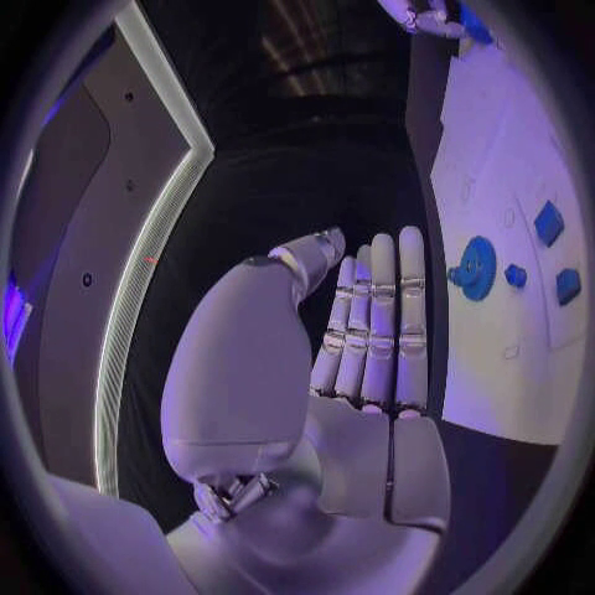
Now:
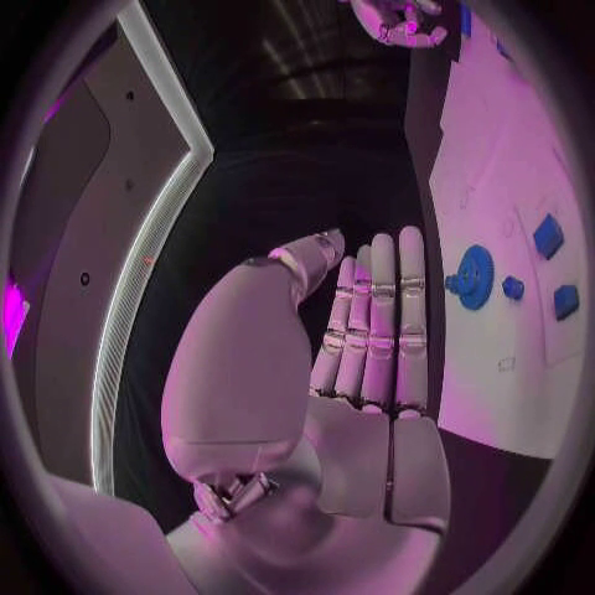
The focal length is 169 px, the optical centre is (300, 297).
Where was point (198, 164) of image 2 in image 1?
[199, 163]
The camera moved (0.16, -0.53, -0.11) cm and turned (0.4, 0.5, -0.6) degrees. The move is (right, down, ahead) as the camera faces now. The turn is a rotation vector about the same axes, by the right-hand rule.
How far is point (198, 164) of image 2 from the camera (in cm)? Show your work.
Same point in image 1: (199, 163)
Lens distortion: too large to triangulate
Depth by eye ≈ 95.4 cm
